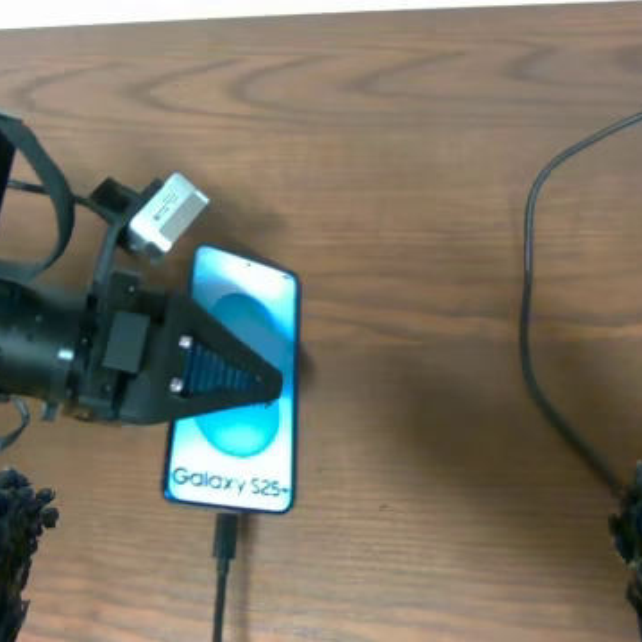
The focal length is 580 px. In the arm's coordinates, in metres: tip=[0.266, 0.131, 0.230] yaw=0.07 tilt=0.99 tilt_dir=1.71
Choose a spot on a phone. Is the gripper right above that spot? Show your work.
Phone: at (233, 446)
Going straight down, the gripper lands at: (367, 633)
Gap right in the picture ≈ -0.068 m
Gap up in the picture ≈ 0.086 m
Picture right, in the arm's axes = (cos(yaw), sin(yaw)) = (cos(0.07), sin(0.07)) = (0.998, 0.070)
Picture up, in the arm's axes = (-sin(yaw), cos(yaw)) = (-0.070, 0.998)
Move = gap right * picture right + gap up * picture up = -0.068 * (0.998, 0.070) + 0.086 * (-0.070, 0.998) = (-0.074, 0.081) m
New position = tip + move = (0.266, 0.131) + (-0.074, 0.081) = (0.192, 0.212) m
Length of the move = sqrt((-0.074)^2 + 0.081^2) = 0.110 m
Lined up (within 0.02 m)? 0.110 >= 0.02, so no
